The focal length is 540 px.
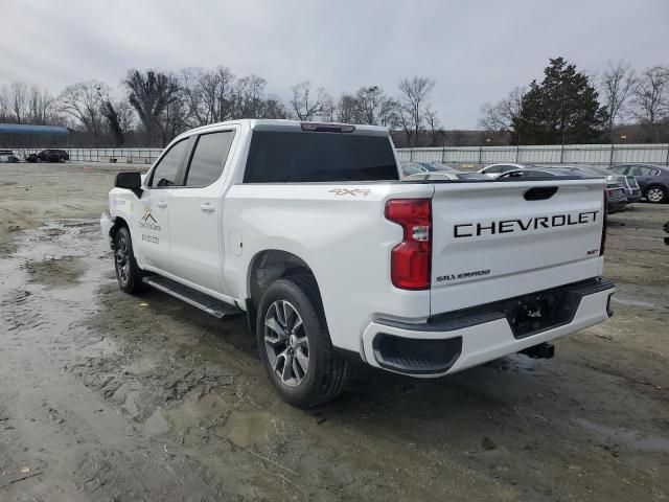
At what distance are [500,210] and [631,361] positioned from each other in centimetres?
251

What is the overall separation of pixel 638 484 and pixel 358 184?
7.27 feet

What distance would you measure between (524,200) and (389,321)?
1144 millimetres

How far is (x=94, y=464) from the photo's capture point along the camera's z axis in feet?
10.0

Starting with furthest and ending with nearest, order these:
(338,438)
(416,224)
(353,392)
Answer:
(353,392) → (338,438) → (416,224)

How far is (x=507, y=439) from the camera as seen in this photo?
331cm

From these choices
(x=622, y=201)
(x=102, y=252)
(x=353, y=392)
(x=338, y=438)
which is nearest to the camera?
(x=338, y=438)

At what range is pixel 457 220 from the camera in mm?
2883

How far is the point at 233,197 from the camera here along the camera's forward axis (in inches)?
164

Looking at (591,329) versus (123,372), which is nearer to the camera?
(123,372)

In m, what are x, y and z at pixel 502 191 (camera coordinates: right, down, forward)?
(0.97, -0.34, 3.10)

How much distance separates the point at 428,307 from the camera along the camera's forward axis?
2854 millimetres

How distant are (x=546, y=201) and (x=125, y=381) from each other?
11.0ft

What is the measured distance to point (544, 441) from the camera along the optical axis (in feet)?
10.8

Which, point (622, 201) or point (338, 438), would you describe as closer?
point (338, 438)

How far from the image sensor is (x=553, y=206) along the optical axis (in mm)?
3414

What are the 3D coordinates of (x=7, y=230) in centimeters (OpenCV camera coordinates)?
(-738, -46, 1210)

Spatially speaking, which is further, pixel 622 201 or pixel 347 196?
pixel 622 201

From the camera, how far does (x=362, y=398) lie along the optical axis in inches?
153

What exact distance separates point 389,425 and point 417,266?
1.28 meters

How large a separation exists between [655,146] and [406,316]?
129 ft

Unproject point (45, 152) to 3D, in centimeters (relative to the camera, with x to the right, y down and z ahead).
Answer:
(-3364, -1150, 6238)

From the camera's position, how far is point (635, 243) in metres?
11.3
